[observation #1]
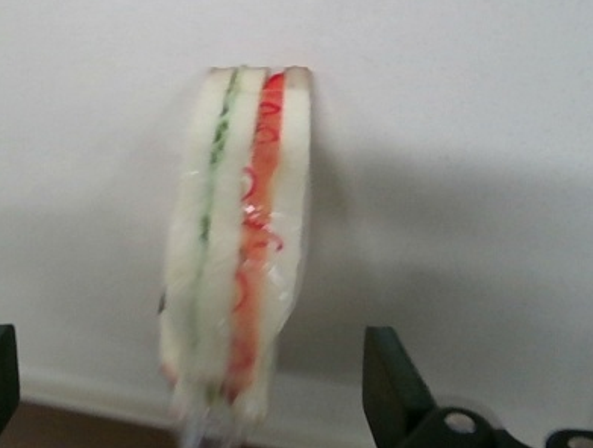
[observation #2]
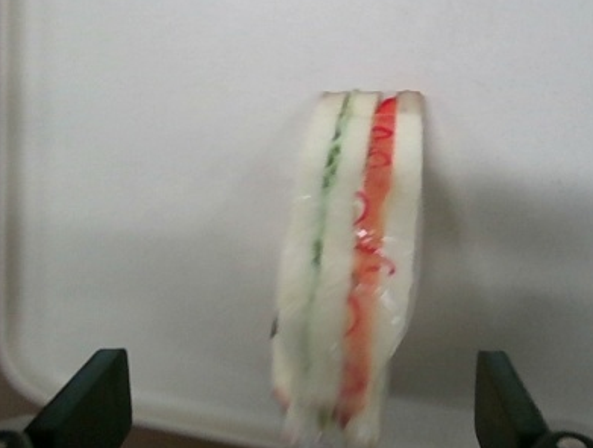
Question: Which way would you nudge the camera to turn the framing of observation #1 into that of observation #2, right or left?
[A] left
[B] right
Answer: A

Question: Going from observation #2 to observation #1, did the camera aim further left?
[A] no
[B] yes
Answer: A

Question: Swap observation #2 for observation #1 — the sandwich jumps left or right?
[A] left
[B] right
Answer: A

